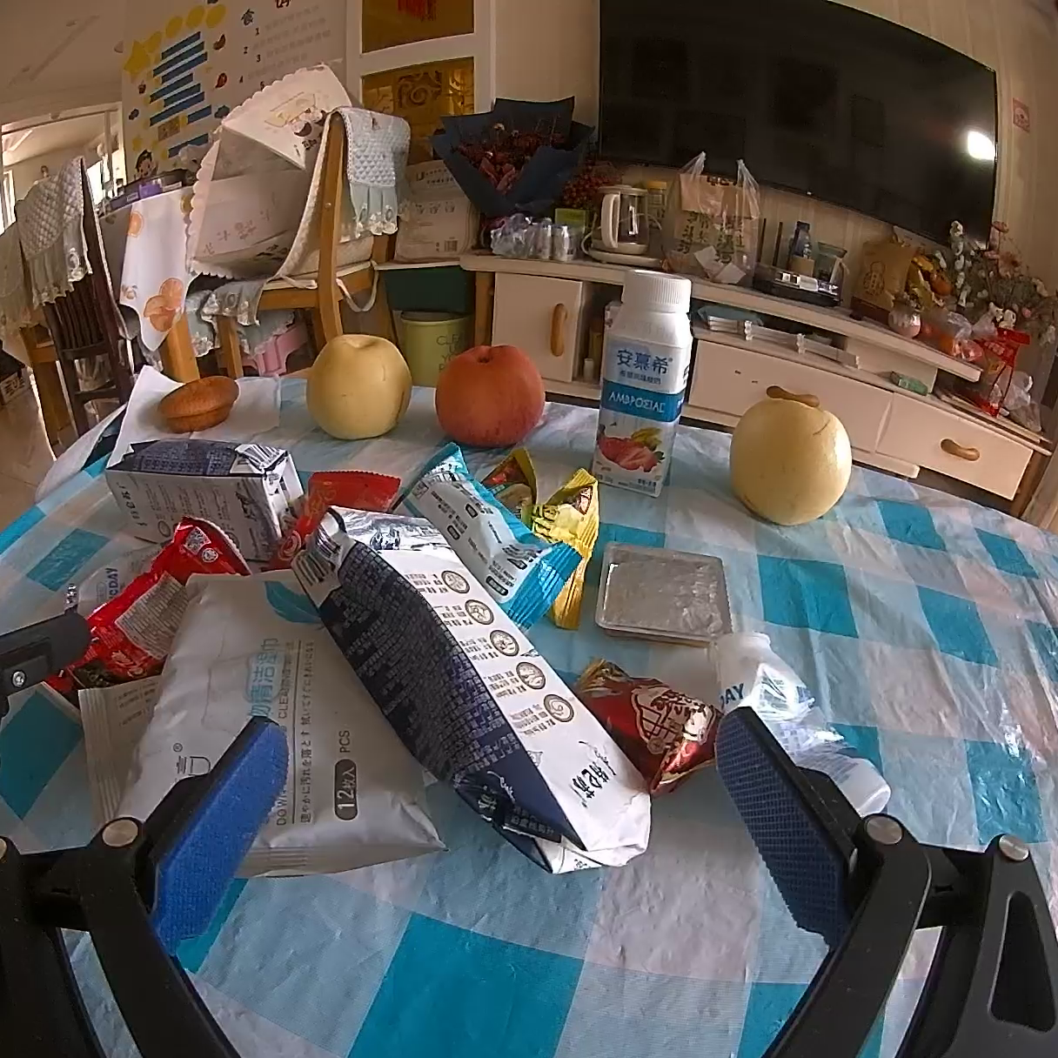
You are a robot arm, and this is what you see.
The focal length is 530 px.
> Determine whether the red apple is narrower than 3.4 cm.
No
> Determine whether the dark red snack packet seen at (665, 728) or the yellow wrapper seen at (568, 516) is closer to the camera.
The dark red snack packet sits closer.
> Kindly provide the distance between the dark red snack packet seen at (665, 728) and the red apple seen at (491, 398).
Approximately 24.8 cm.
